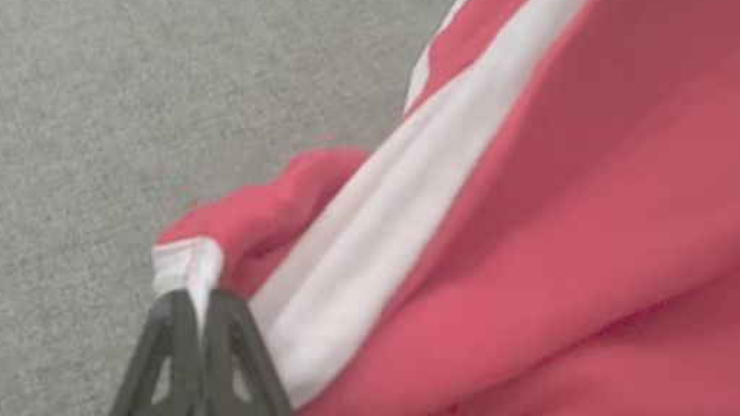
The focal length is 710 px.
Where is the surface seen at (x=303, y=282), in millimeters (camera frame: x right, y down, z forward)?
(-10, 11, 108)

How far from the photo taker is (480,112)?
129 millimetres

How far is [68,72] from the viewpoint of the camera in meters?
0.189

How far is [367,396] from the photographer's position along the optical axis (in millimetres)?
103

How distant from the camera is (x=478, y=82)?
0.133m

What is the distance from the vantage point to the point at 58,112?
7.02 inches

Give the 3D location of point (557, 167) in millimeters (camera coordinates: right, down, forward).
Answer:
(33, -7, 140)

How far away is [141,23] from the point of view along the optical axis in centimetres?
20.8

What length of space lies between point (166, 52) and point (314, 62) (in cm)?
4.3

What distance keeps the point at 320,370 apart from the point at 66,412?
0.197 feet

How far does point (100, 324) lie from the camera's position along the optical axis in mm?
141

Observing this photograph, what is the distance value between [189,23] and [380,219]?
12.4 cm

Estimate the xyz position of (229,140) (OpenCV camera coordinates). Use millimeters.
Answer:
(-36, -18, 180)

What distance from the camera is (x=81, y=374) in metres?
0.133

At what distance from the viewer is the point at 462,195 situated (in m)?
0.122
